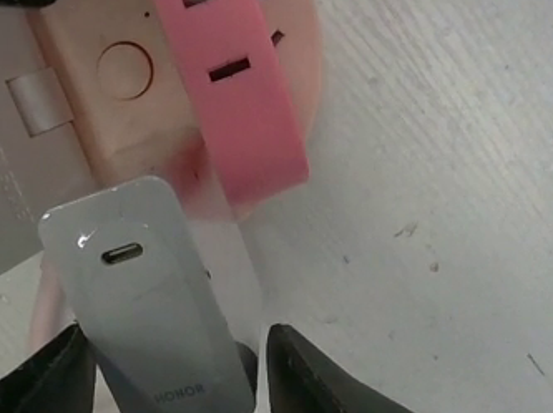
does the gripper need to shift left to line up with the socket at pixel column 123, row 68
Yes.
Forward gap along the gripper's axis between gripper tips and the socket at pixel column 123, row 68, in metres?
Approximately 0.063 metres.
How far away from the viewer does the plug at pixel column 148, row 301 sit, in metres?
Close to 0.127 metres.
